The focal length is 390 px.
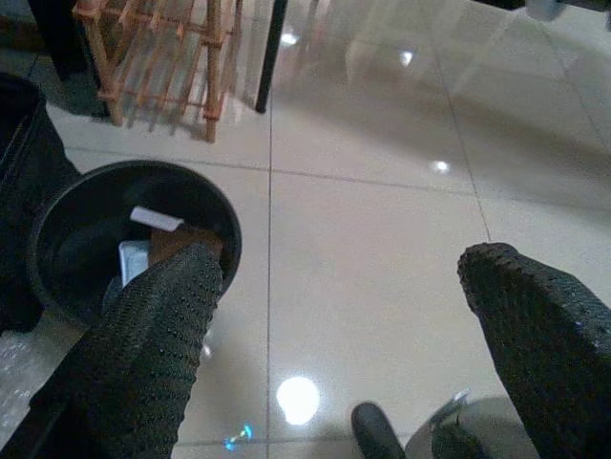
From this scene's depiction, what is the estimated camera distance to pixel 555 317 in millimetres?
66

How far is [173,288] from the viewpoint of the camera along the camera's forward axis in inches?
2.98

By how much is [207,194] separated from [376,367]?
1.462 ft

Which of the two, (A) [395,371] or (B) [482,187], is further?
(B) [482,187]

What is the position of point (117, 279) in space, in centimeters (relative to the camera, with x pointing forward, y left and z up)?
(64.3, 31.9, -8.6)

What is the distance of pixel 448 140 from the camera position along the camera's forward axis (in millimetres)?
1052

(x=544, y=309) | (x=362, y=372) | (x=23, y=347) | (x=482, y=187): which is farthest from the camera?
(x=482, y=187)

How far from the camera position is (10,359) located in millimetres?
581

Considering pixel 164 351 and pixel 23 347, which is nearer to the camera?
pixel 164 351

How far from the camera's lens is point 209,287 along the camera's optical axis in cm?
9.6

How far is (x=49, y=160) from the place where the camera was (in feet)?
1.919

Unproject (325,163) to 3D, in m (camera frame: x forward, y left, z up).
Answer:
(0.919, -0.037, 0.152)

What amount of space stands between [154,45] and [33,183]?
21.79 inches

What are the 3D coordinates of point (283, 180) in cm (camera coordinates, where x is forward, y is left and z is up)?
(87.1, 5.9, 10.7)

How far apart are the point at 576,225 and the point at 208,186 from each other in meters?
0.962

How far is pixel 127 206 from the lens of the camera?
0.584 metres

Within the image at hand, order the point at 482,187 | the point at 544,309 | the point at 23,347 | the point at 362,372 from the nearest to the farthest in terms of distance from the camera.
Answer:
the point at 544,309 < the point at 23,347 < the point at 362,372 < the point at 482,187

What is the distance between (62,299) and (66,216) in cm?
10.8

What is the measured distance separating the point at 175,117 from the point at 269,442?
69.1 cm

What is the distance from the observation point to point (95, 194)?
0.530 meters

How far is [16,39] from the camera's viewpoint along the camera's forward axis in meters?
0.827

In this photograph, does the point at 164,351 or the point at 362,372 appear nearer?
the point at 164,351

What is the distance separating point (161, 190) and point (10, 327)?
30.7 cm
